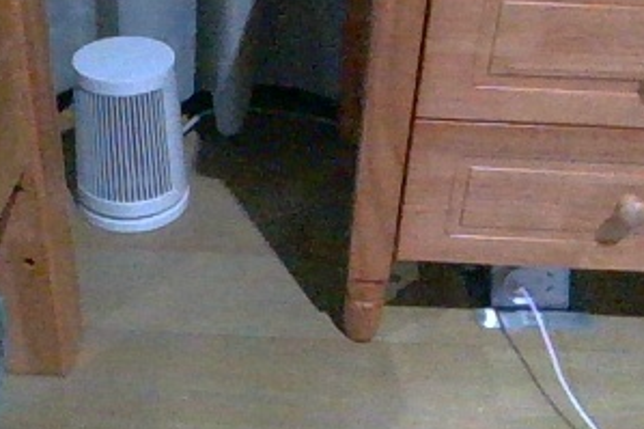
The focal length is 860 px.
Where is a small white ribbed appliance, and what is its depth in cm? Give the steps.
Position in the image: (132, 175)
Endpoints: (125, 36), (135, 230)
Span in pixels = √((135 − 125)² + (230 − 36)²) = 194 px
Physical span ≈ 22.2 cm
Distance from the camera = focal length × physical span / span in pixels = 860 × 22.2 / 194 = 98.4 cm
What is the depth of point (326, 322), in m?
0.876
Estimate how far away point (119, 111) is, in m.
0.926
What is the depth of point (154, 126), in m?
0.953
